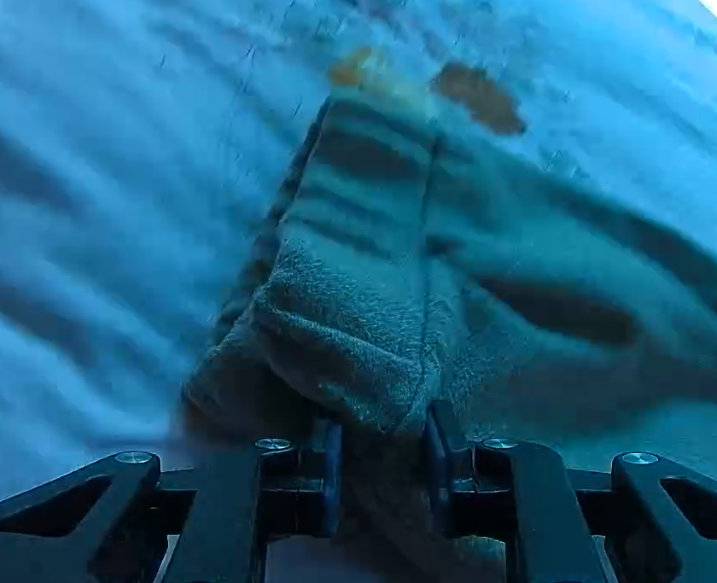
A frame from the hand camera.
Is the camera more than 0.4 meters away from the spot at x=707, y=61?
Yes
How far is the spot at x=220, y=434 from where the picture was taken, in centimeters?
Approx. 16.8 centimeters
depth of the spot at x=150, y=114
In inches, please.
Approx. 8.8 inches
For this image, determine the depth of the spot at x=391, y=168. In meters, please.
Approx. 0.199 meters
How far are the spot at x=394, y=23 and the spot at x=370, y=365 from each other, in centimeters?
Approx. 27.3 centimeters
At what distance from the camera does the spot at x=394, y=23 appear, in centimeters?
Approx. 35.2 centimeters
